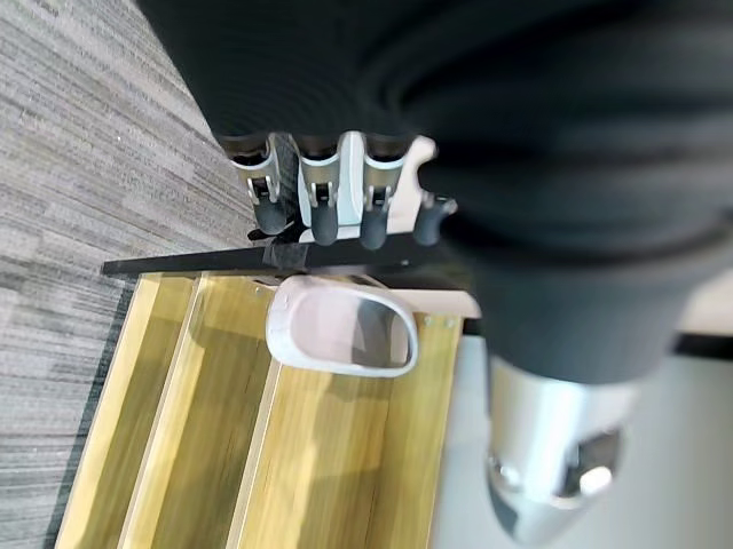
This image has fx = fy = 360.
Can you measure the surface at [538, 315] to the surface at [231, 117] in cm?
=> Approx. 7.2 cm.
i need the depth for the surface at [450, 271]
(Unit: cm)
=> Approx. 21.7 cm.
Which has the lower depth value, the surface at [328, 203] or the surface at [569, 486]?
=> The surface at [569, 486].
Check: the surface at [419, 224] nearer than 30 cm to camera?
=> Yes.
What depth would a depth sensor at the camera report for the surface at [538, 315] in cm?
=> Approx. 6.1 cm.
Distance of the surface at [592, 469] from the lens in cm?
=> Approx. 8.6 cm.
